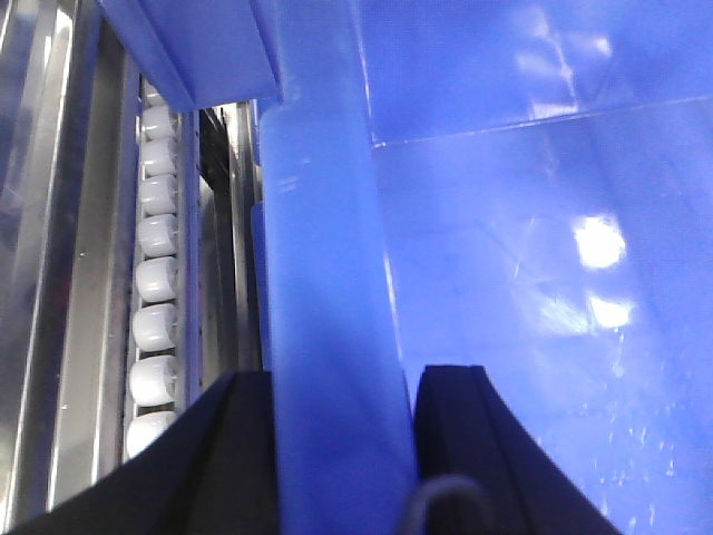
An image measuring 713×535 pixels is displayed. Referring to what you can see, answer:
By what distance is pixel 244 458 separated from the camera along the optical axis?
85 mm

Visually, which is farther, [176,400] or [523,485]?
[176,400]

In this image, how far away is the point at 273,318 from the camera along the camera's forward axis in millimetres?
96

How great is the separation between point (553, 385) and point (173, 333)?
25.4cm

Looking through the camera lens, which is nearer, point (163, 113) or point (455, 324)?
point (455, 324)

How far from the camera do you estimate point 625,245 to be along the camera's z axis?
279 millimetres

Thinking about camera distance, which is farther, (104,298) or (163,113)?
(163,113)

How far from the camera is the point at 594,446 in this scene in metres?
0.248

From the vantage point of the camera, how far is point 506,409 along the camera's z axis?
0.090 metres

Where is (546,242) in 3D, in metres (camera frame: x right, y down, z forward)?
(0.103, -0.001, 0.280)

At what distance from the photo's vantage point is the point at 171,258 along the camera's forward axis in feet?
1.378

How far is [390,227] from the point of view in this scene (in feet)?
0.947

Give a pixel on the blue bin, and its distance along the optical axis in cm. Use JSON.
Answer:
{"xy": [322, 278], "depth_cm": 10.1}

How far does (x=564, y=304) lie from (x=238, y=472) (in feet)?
0.735

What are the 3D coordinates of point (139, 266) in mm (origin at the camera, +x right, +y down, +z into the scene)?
(-151, 16, 412)

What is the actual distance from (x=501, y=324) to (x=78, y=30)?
477 mm

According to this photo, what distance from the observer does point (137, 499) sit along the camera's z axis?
0.069m

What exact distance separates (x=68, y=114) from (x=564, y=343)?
1.394 feet
